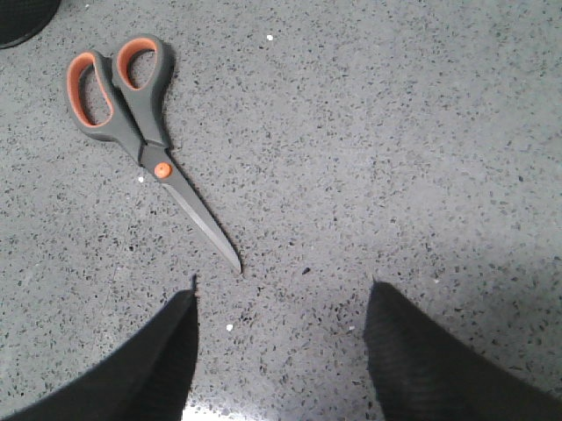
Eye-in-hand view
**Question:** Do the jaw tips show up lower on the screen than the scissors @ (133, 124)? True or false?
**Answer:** true

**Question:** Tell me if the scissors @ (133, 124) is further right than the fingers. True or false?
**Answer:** false

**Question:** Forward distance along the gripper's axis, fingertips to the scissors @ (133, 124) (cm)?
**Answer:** approx. 18.1 centimetres

